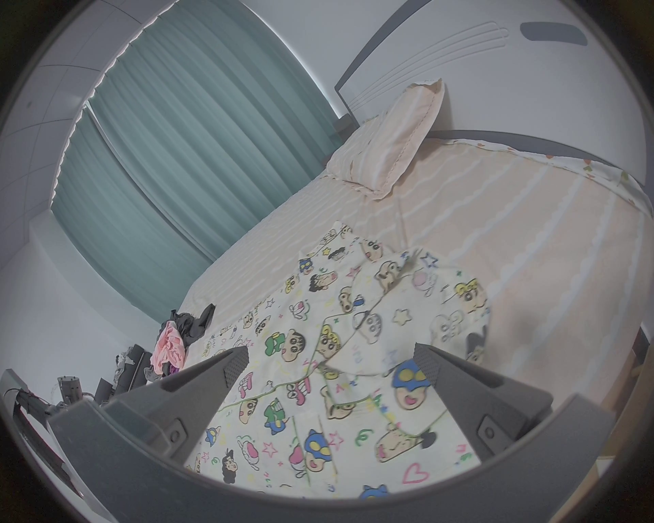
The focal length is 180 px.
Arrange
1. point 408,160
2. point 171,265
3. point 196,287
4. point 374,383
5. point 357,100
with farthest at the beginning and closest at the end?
1. point 171,265
2. point 196,287
3. point 357,100
4. point 408,160
5. point 374,383

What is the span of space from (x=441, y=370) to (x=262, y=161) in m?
1.639

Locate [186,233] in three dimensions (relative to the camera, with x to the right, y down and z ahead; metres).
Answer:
(-1.354, -0.265, 1.411)

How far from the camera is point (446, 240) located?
24.7cm

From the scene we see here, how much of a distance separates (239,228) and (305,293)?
1473 mm

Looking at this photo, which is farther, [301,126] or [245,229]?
[245,229]

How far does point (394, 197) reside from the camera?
16.19 inches

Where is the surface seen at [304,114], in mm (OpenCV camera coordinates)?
(-194, -1236, 1221)

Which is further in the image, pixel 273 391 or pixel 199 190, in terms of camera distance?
pixel 199 190

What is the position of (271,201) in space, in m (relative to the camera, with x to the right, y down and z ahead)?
(-0.499, -0.533, 1.495)

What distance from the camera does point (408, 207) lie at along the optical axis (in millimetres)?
360

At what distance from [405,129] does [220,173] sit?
1464 mm

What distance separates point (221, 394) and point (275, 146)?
64.05 inches

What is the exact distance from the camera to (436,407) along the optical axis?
110mm

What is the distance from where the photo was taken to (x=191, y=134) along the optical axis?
1024 mm

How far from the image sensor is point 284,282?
0.436m

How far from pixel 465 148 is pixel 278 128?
1.401m

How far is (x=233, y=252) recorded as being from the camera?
3.690 feet

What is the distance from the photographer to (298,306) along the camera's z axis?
0.320 metres

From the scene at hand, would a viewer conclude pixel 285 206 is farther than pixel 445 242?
Yes

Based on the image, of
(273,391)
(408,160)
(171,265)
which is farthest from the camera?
(171,265)

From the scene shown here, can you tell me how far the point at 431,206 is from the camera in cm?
31.7

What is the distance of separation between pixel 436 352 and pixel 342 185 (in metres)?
0.714
